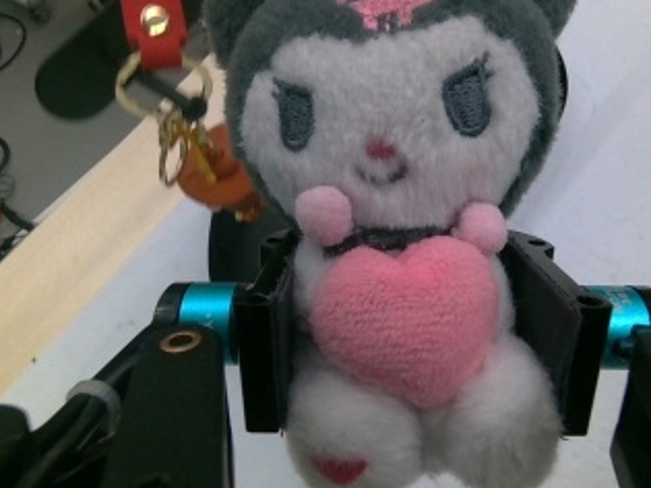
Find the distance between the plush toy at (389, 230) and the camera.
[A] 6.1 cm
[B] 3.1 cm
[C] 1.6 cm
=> [A]
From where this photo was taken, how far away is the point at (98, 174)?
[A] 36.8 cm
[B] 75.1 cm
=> [A]
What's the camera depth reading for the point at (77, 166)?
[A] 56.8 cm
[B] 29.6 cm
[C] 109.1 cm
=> [C]
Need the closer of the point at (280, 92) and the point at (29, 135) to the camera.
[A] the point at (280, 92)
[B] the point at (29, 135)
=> [A]
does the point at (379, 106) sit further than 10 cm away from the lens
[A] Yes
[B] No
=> [B]
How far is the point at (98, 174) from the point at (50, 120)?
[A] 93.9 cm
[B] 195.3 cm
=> [A]
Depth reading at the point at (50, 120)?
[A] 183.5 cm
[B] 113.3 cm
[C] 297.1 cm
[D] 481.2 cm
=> [B]
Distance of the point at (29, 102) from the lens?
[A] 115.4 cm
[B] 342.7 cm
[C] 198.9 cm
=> [A]
